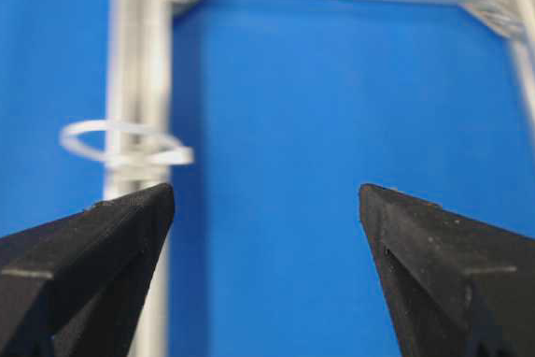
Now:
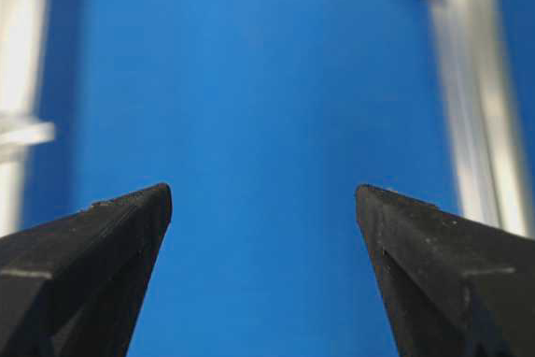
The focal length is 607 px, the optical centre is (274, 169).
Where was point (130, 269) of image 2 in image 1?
on the gripper
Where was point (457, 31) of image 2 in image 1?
out of view
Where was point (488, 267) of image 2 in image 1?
on the gripper
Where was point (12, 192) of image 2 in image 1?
hidden
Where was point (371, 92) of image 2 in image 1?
[457, 124]
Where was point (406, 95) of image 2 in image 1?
[490, 126]
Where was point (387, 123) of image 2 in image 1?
[473, 152]
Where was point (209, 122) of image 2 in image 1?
[312, 152]
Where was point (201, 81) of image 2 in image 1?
[303, 115]
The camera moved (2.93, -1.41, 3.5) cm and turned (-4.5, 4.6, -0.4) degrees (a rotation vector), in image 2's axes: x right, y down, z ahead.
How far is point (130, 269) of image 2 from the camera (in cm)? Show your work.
Same point in image 1: it moves with the camera, so can't triangulate
Estimated depth: about 13.1 cm
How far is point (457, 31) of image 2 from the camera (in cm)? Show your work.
Same point in image 1: out of view, so can't triangulate
Estimated depth: about 36.7 cm
